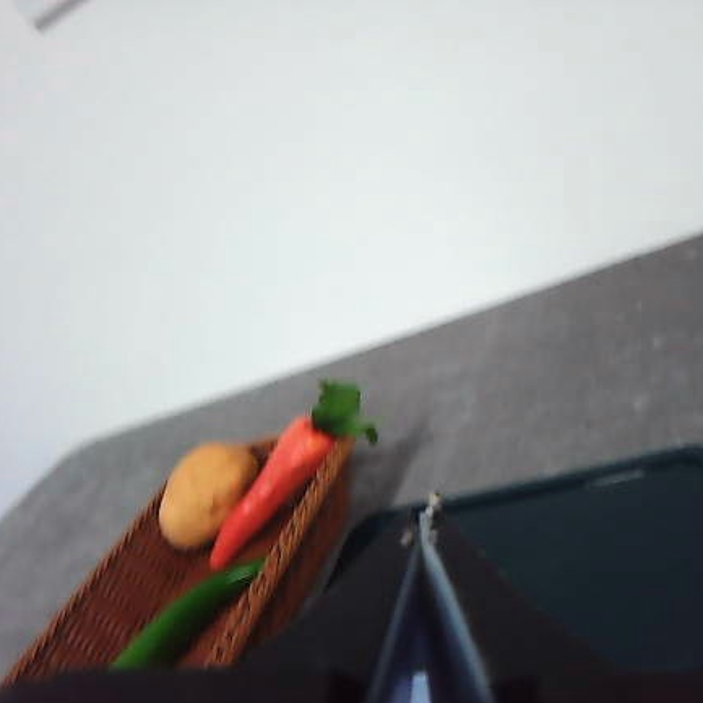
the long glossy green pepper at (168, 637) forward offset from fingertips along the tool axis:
0.285 meters
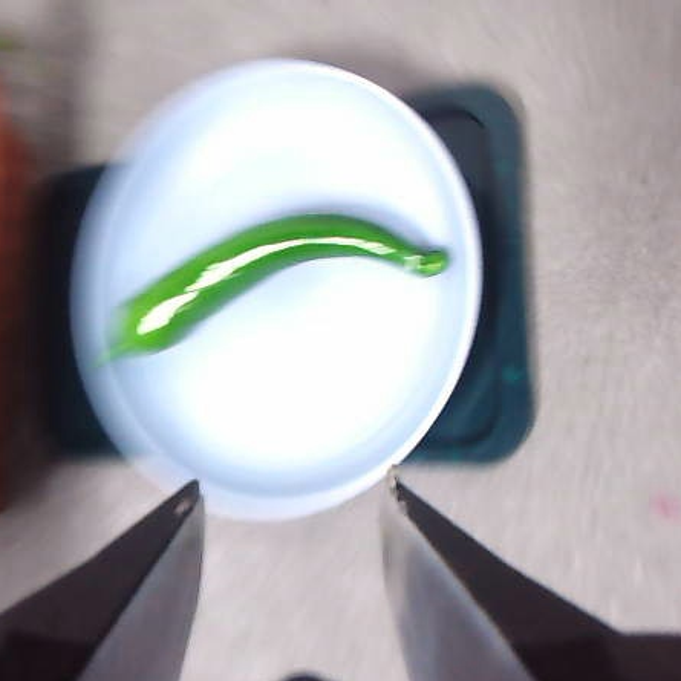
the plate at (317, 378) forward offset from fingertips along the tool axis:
0.188 meters
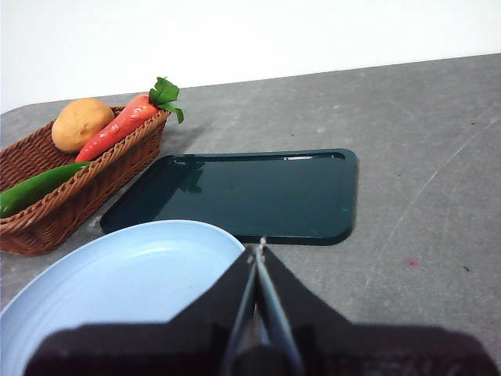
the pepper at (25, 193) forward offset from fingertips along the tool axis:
0.264 meters
